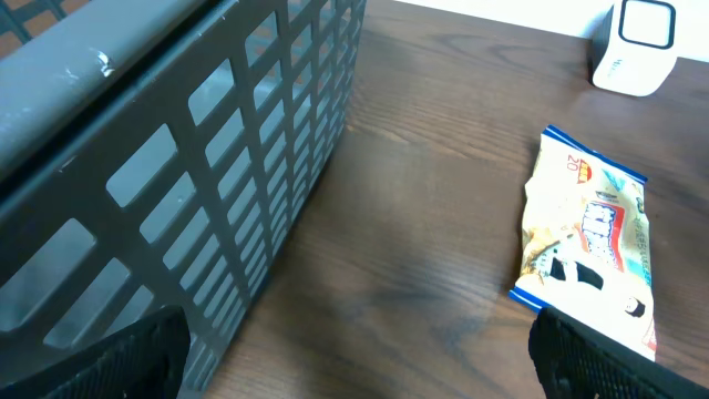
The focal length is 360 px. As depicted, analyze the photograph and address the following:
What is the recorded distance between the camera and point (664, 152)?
1.503ft

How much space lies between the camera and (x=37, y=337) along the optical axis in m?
0.088

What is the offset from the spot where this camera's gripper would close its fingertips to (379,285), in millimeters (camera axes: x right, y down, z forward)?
(21, 46, 240)

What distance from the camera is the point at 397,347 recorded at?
305 mm

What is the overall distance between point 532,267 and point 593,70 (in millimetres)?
383

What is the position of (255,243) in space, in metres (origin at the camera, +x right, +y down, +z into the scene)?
(-0.067, 0.029, 0.237)

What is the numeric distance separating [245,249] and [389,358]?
0.521ft

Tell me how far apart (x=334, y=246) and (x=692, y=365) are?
332mm

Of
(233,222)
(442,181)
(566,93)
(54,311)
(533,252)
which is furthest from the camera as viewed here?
(566,93)

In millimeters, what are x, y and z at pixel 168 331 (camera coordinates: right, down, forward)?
(-48, 34, 91)

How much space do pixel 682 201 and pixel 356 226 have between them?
1.254ft

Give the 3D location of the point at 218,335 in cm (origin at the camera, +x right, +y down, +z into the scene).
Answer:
(-9.3, 9.1, 24.1)

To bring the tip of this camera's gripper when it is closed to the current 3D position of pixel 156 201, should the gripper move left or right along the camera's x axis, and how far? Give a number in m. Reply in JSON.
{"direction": "left", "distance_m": 0.064}

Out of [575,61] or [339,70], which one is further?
[575,61]

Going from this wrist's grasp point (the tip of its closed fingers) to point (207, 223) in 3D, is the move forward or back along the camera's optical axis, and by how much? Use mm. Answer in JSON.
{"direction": "forward", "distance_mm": 61}

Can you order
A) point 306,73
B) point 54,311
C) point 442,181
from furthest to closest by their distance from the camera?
point 442,181, point 306,73, point 54,311

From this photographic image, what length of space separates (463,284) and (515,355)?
72 mm

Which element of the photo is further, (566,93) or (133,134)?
(566,93)

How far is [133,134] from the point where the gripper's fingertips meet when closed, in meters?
0.081

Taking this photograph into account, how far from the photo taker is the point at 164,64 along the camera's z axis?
0.101m

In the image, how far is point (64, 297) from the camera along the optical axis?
0.311ft

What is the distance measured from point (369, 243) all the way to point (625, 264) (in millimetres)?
231

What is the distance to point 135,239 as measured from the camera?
112 millimetres

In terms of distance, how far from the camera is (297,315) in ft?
1.037

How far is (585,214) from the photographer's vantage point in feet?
1.167

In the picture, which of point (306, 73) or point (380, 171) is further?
point (380, 171)

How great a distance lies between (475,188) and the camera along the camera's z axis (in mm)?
406
